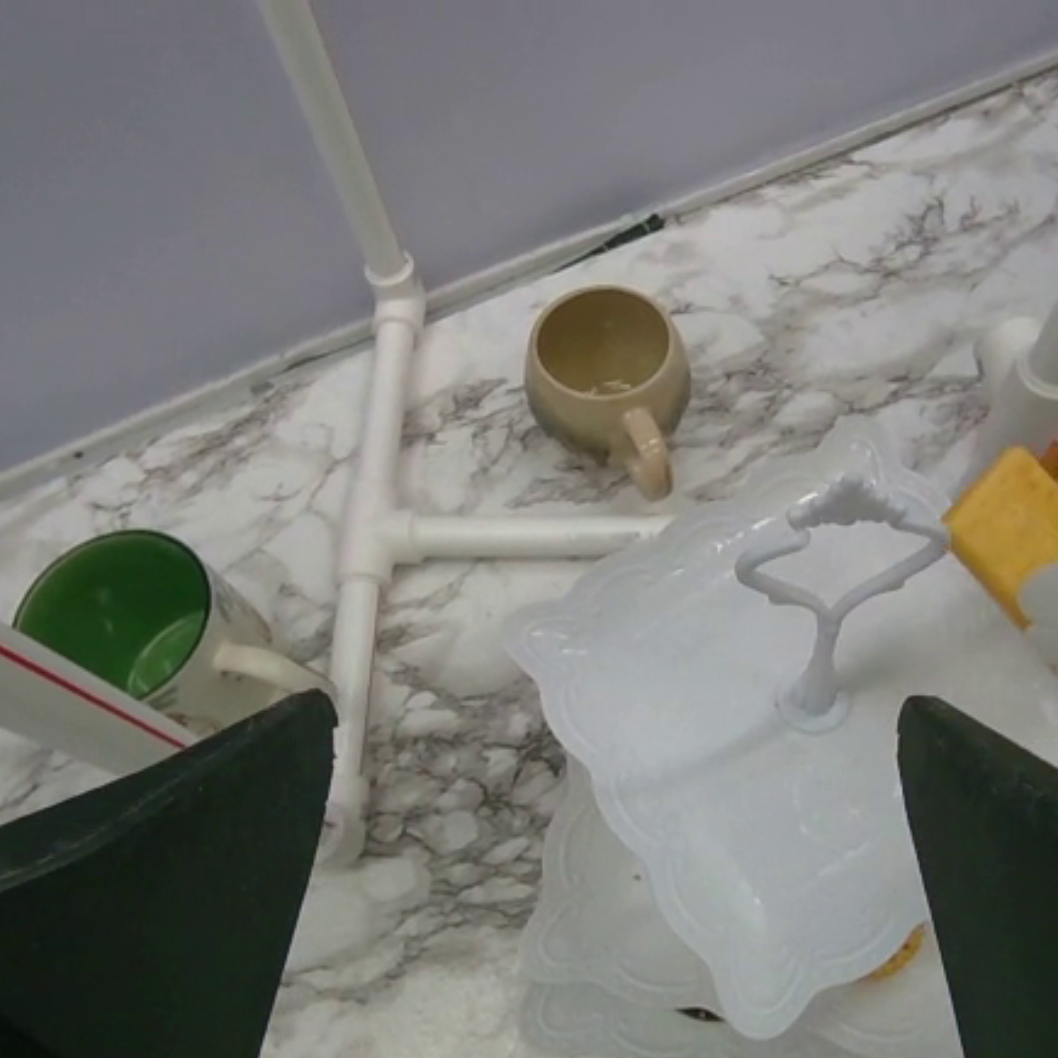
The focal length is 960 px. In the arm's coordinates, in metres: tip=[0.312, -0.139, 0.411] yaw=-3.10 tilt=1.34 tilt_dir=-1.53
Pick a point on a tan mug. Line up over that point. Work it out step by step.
Tan mug: at (604, 402)
Where the gripper would land: (652, 876)
Offset right in the picture ~ -0.033 m
Offset up in the picture ~ 0.295 m
Picture right, in the arm's axes = (cos(yaw), sin(yaw)) = (cos(-3.10), sin(-3.10)) = (-0.999, -0.042)
Picture up, in the arm's axes = (-sin(yaw), cos(yaw)) = (0.042, -0.999)
Move = offset right * picture right + offset up * picture up = -0.033 * (-0.999, -0.042) + 0.295 * (0.042, -0.999) = (0.045, -0.293) m
Target = tip + move = (0.312, -0.139) + (0.045, -0.293) = (0.357, -0.432) m
Length of the move = sqrt(0.045**2 + (-0.293)**2) = 0.296 m
Lined up before moving (within 0.02 m)? 0.296 >= 0.02, so no
